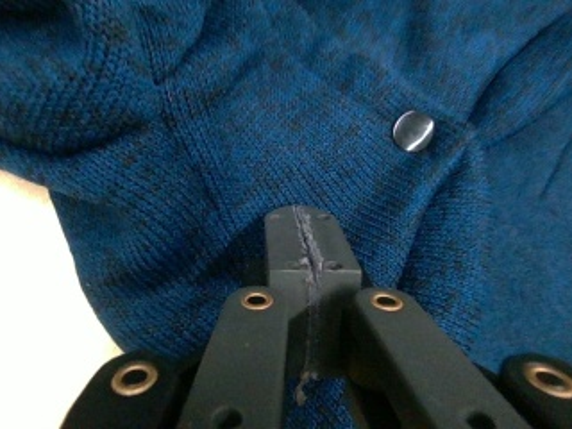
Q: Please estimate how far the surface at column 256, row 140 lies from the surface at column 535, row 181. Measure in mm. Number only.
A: 100
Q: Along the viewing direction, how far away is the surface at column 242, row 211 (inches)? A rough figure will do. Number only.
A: 4
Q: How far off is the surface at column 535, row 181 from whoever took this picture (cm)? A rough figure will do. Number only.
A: 14
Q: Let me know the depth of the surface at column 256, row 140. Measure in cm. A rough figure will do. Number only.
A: 12
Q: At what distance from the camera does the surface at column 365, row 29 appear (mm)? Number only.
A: 139
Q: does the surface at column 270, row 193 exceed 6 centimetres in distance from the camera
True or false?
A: True
